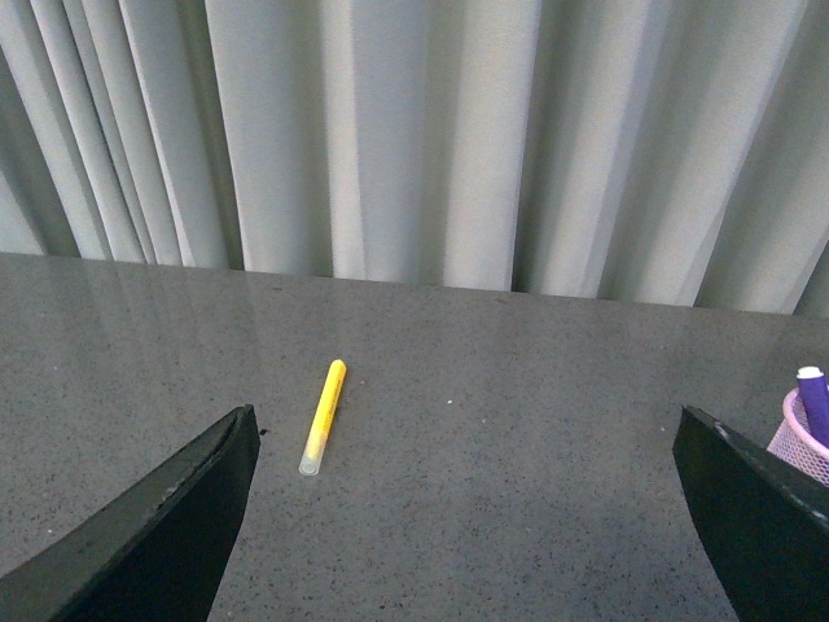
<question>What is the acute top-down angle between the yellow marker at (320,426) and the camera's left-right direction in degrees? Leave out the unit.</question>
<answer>85</answer>
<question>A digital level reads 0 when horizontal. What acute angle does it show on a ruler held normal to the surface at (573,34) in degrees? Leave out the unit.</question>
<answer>6</answer>
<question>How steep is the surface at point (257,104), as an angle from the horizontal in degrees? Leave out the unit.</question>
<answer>87</answer>
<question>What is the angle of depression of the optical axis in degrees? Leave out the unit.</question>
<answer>30</answer>
